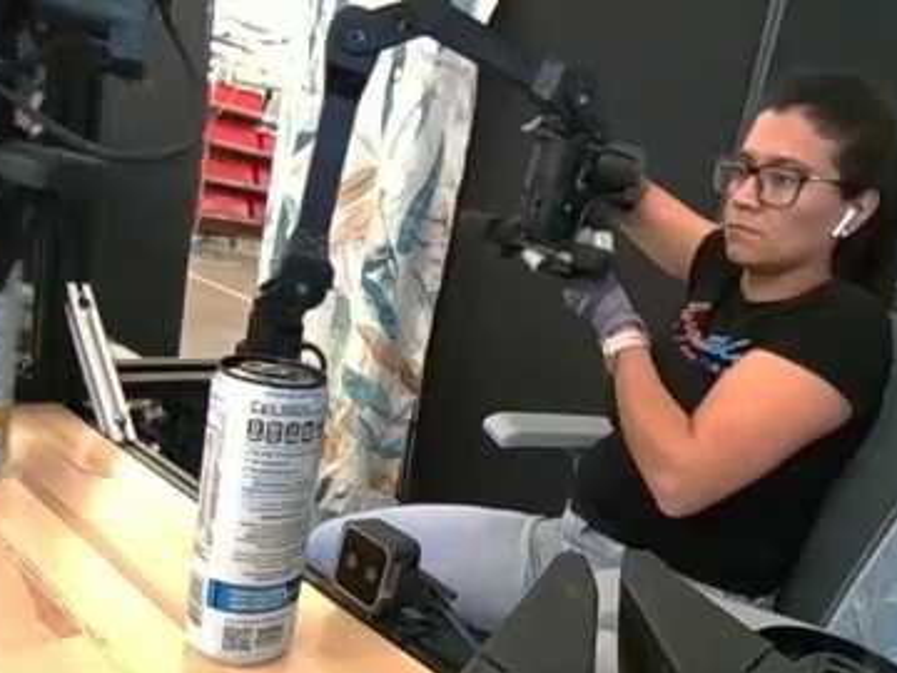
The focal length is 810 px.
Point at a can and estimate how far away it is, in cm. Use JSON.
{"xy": [267, 395], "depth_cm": 39.4}
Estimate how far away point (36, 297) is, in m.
0.69
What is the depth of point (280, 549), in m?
0.42
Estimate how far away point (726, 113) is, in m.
1.23
